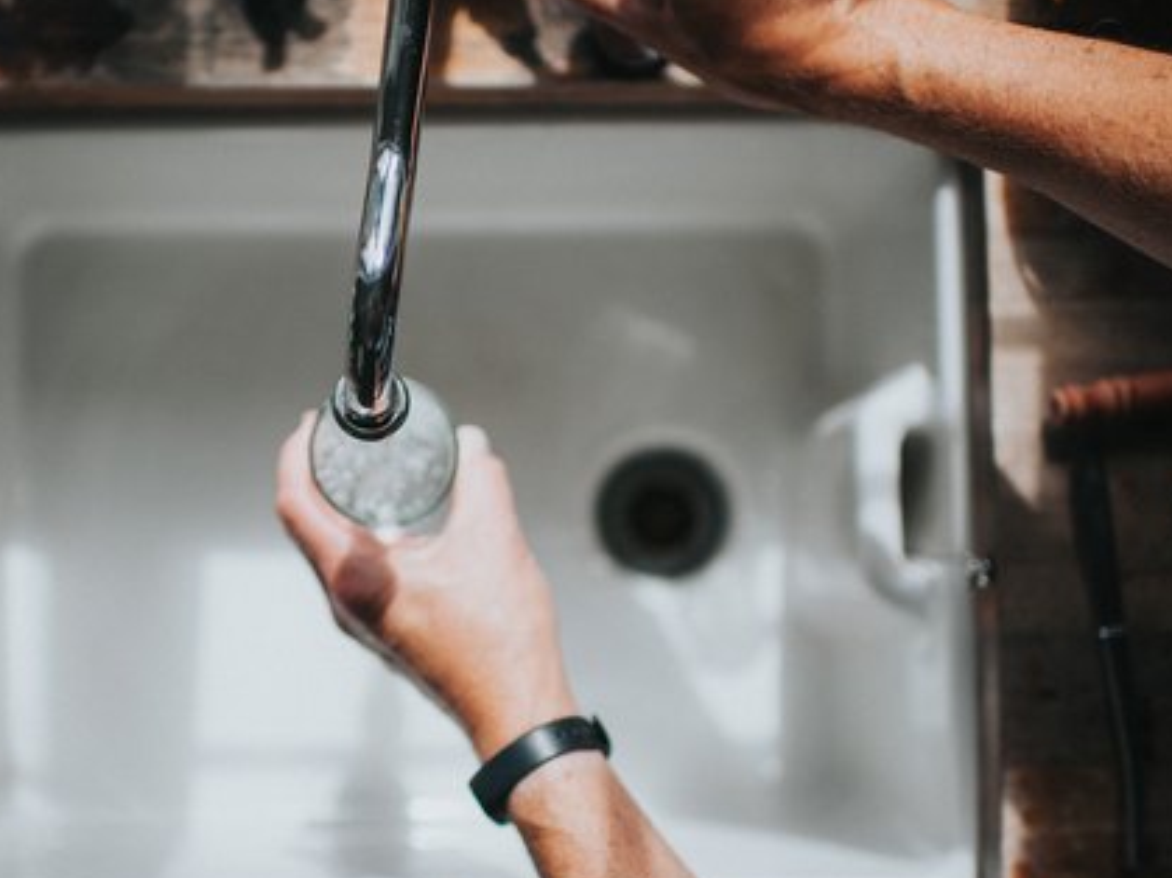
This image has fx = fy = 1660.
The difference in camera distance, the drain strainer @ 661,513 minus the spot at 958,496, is 7 inches.
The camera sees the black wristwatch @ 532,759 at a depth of 29 inches.
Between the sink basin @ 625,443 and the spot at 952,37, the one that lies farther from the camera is the sink basin @ 625,443.
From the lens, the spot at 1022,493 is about 31 inches away.
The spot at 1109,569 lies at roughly 30 inches from the camera.
